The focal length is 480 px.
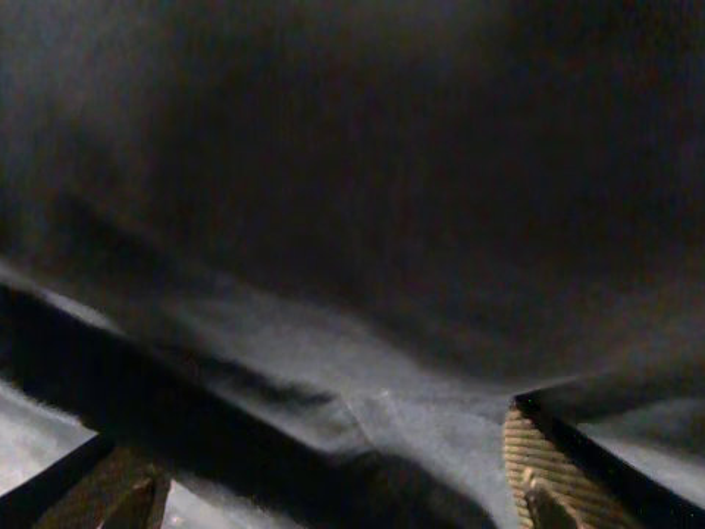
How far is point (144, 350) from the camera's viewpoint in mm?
89

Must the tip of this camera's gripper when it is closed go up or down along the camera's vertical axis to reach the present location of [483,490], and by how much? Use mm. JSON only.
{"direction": "down", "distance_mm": 18}

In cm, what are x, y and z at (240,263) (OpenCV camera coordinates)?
(-1.8, 0.0, 7.6)

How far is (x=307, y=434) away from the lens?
10.5cm

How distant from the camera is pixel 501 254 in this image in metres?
0.074

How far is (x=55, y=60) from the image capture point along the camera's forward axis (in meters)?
0.060

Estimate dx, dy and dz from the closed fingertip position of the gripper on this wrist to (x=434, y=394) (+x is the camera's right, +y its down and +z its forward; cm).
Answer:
(2.0, -0.8, 0.1)

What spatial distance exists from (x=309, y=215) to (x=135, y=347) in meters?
0.045

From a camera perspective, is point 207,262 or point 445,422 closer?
point 207,262

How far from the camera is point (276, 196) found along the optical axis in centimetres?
7.0

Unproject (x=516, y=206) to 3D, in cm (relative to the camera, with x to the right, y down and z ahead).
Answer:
(2.4, -0.8, 6.9)

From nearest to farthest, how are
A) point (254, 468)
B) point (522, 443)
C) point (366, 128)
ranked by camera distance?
point (366, 128), point (522, 443), point (254, 468)

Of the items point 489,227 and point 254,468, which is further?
point 254,468

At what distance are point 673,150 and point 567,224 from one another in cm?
1.6

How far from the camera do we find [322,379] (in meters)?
0.093

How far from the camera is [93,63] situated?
6.0cm

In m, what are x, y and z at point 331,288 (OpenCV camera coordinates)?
(-0.004, 0.004, 0.079)

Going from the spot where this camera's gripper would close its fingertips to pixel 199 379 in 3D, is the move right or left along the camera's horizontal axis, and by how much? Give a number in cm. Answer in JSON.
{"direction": "left", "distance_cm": 2.7}

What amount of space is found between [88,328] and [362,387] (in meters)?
0.053

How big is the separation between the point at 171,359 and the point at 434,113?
6.5 cm

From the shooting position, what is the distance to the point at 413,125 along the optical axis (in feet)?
0.207

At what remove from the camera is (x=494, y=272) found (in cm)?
7.6

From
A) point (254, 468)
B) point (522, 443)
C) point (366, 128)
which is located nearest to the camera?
point (366, 128)

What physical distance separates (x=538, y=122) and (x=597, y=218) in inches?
0.70

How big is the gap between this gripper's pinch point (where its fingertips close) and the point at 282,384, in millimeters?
15

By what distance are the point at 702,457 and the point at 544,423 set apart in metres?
0.045
